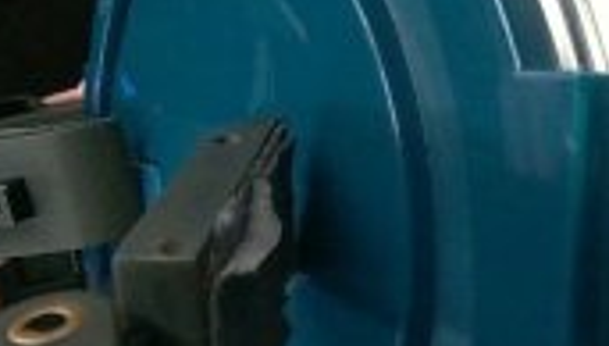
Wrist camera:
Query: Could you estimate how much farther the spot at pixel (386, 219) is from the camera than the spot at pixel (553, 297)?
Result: approximately 0.021 m
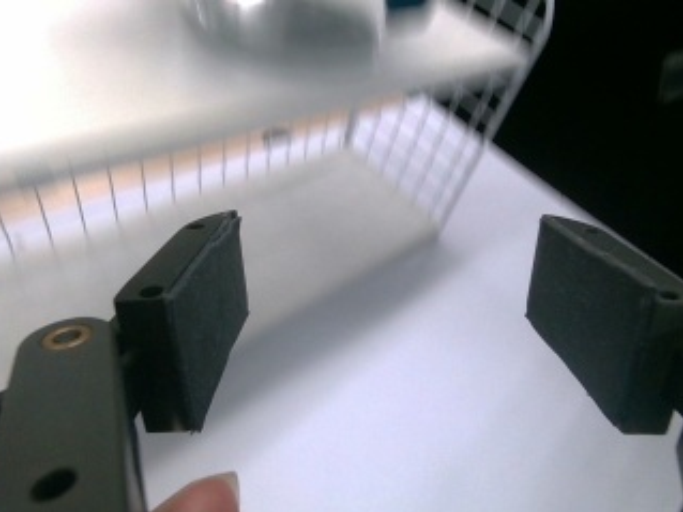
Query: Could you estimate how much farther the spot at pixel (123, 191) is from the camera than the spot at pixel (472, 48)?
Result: approximately 0.085 m
